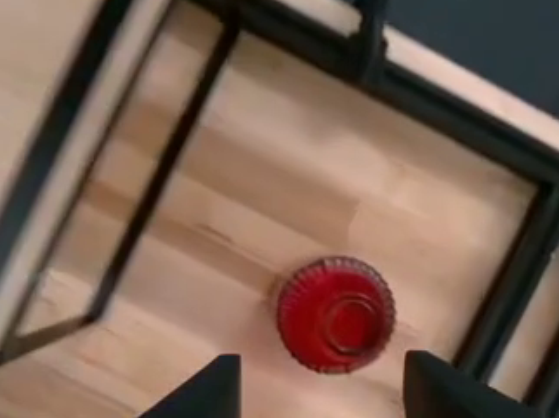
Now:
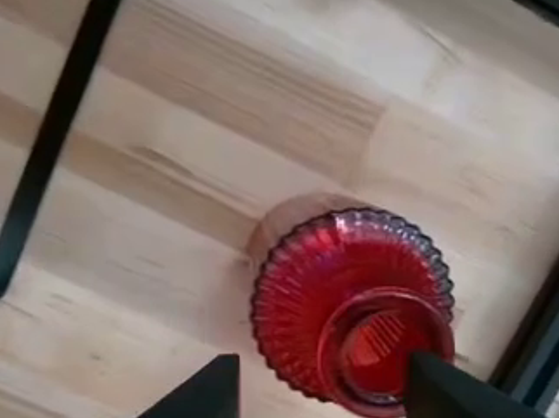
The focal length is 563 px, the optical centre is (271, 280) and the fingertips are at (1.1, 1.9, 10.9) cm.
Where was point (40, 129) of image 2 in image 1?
[136, 211]
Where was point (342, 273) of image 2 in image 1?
[331, 288]
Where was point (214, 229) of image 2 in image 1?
[247, 279]
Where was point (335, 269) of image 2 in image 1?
[327, 286]
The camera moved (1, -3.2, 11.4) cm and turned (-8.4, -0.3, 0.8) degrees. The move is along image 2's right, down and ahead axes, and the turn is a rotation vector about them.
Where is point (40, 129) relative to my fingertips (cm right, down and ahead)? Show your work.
Same point in image 1: (136, 211)
Lens distortion: small
Corrected for the turn = (136, 211) rotated by (8.4, 0.3, -0.8) degrees = (134, 127)
Shift in x = 134 − 40 = 94 px
Pixels from centre = 134 − 271 = -137 px
Depth = (focal length × move right − pixels from centre × move ahead) / shift = (563 × 1 − (-137) × 11.4) / 94 = (563 − (-1561.8)) / 94 = 2124.8 / 94 = 22.6 cm
Right of the camera = (x − centre x) × depth / focal length = (40 − 271) × 22.6 / 563 = -9.3 cm
Down from the camera = (y − centre y) × depth / focal length = (129 − 280) × 22.6 / 563 = -6.1 cm
From the fingertips = (right, down, depth) − fingertips = (-9.3, -6.1, 22.6) − (1.1, 1.9, 10.9) = (-10.4, -8.0, 11.7) cm
Would closing now pinch that exact spot? no
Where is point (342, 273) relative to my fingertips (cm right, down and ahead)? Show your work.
Same point in image 1: (331, 288)
Lens distortion: small
Corrected for the turn = (331, 288) rotated by (8.4, 0.3, -0.8) degrees = (334, 204)
Shift in y = 204 − 273 = -69 px
Pixels from centre = 204 − 280 = -76 px
Depth = (focal length × move down − pixels from centre × move ahead) / shift = (563 × (-3.2) − (-76) × 11.4) / (-69) = (-1801.6 − (-866.4)) / (-69) = -935.2 / (-69) = 13.6 cm
Right of the camera = (x − centre x) × depth / focal length = (342 − 271) × 13.6 / 563 = 1.7 cm
Down from the camera = (y − centre y) × depth / focal length = (273 − 280) × 13.6 / 563 = -0.2 cm
From the fingertips = (right, down, depth) − fingertips = (1.7, -0.2, 13.6) − (1.1, 1.9, 10.9) = (0.6, -2.1, 2.7) cm
Would closing now pinch that exact spot? no
